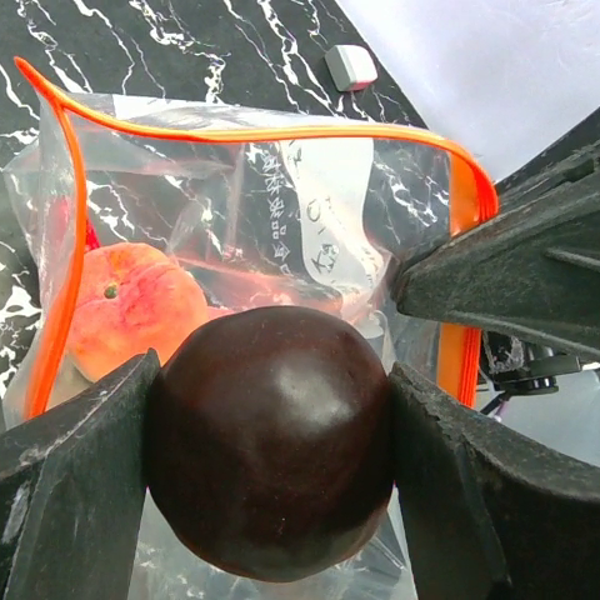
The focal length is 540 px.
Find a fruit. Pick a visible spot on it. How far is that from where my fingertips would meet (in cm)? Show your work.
Where the fingertips would meet: pixel (271, 373), depth ≈ 14.9 cm
Fruit: pixel (268, 411), depth ≈ 11.0 cm
Forward = object depth − fingertip depth = 11.0 − 14.9 = -3.9 cm
Right of the fingertips ≈ 0.0 cm
Down from the fingertips ≈ 0.3 cm
Straight-line distance = √(forward² + right² + down²) = √((-3.9)² + 0.0² + 0.3²) = 3.9 cm
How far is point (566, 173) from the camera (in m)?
0.126
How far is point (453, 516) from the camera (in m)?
0.090
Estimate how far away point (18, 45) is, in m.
0.380
